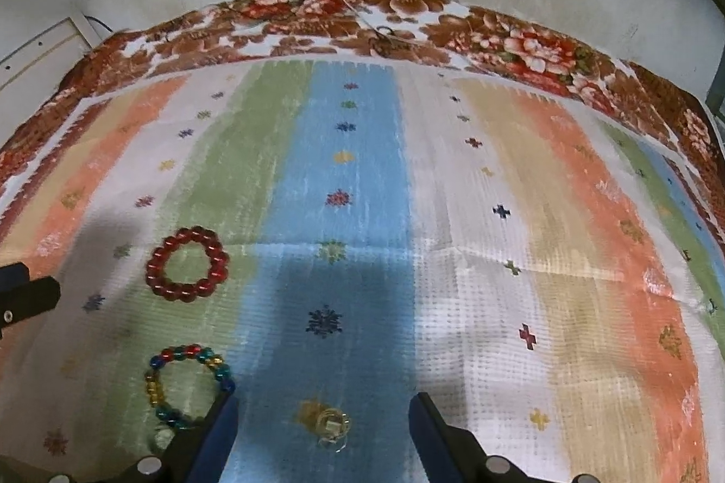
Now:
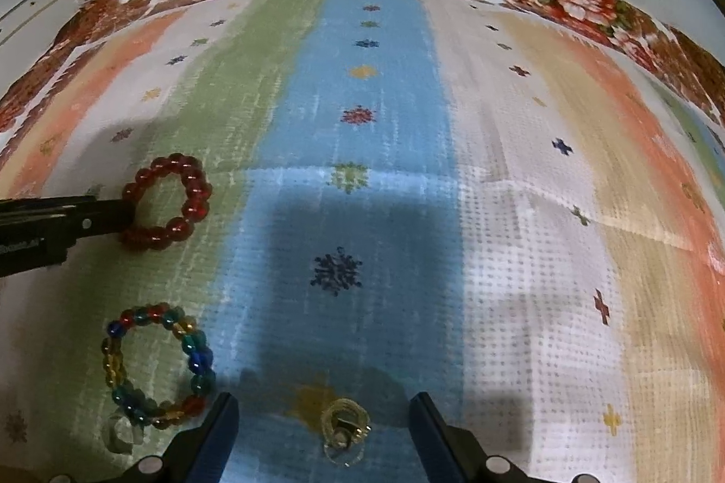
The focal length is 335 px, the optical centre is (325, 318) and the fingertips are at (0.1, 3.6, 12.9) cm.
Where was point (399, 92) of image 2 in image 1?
[371, 175]
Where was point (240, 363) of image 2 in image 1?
[257, 386]
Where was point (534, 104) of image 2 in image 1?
[482, 175]
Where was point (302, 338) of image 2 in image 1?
[301, 368]
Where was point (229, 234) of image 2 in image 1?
[245, 294]
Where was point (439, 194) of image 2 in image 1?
[398, 262]
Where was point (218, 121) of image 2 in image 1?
[228, 199]
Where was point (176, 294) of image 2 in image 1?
[206, 338]
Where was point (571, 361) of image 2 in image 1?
[499, 377]
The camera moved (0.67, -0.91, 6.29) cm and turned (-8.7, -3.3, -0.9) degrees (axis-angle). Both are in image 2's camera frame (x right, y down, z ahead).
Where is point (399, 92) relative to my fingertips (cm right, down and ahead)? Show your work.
Same point in image 1: (371, 175)
Lens distortion: too large to triangulate
Estimated depth: about 19.0 cm
Right of the camera: about 5.2 cm
Down from the camera: about -15.7 cm
From the fingertips = (right, down, depth) - fingertips = (5.2, -15.7, 19.0) - (0.1, 3.6, 12.9) = (5.1, -19.3, 6.1) cm
Is that point where the fingertips would close? no
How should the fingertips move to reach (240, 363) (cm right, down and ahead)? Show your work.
Same point in image 1: (257, 386)
Lens distortion: small
Corrected for the turn = (257, 386) rotated by (8.7, 3.3, 0.9) degrees = (277, 333)
Parallax in x = 277 - 240 = 37 px
Pixels from centre = 277 - 325 = -48 px
Depth = (focal length * move right - pixels from centre * move ahead) / parallax = (335 * 0.67 - (-48) * 6.29) / 37 = (224.45 - (-301.92)) / 37 = 526.37 / 37 = 14.2 cm
Right of the camera = (x - centre x) * depth / focal length = (240 - 325) * 14.2 / 335 = -3.6 cm
Down from the camera = (y - centre y) * depth / focal length = (363 - 318) * 14.2 / 335 = 1.9 cm
From the fingertips = (right, down, depth) - fingertips = (-3.6, 1.9, 14.2) - (0.1, 3.6, 12.9) = (-3.7, -1.7, 1.3) cm
Is that point where the fingertips would close? no
